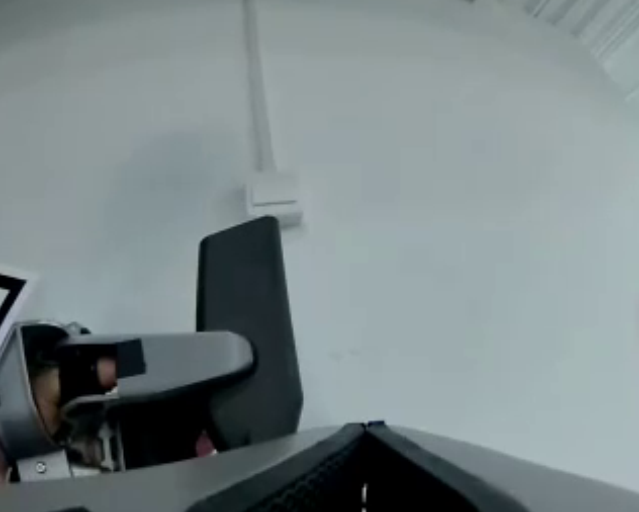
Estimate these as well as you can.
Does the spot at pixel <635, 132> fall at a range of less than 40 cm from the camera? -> no
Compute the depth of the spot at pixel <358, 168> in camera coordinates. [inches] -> 22.8 in
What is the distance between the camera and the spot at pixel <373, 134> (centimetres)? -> 61.9 cm
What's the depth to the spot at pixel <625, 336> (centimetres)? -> 53.3 cm
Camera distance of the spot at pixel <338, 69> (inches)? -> 27.1 in
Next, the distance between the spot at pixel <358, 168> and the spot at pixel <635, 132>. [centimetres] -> 162.5 cm
